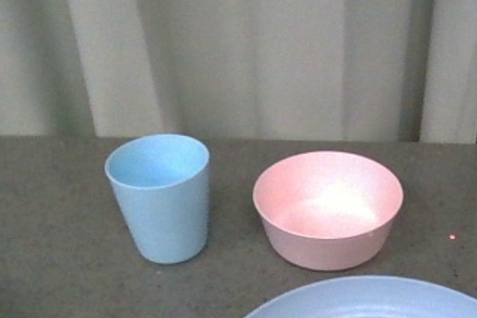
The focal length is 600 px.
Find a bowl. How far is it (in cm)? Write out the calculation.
Position in the image: (329, 203)
Opposite edges: (257, 210), (398, 210)
Size in pixels = 398 - 257 = 141 px
True size ≈ 11.2 cm
Distance = focal length × true size / size in pixels = 600 × 11.2 / 141 = 47.7 cm
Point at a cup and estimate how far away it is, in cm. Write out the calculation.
Position in the image: (156, 173)
Opposite edges: (157, 135), (157, 262)
Size in pixels = 262 - 135 = 127 px
True size ≈ 10.1 cm
Distance = focal length × true size / size in pixels = 600 × 10.1 / 127 = 47.7 cm
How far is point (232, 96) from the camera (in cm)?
63.9
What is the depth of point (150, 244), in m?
0.458
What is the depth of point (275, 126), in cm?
63.8
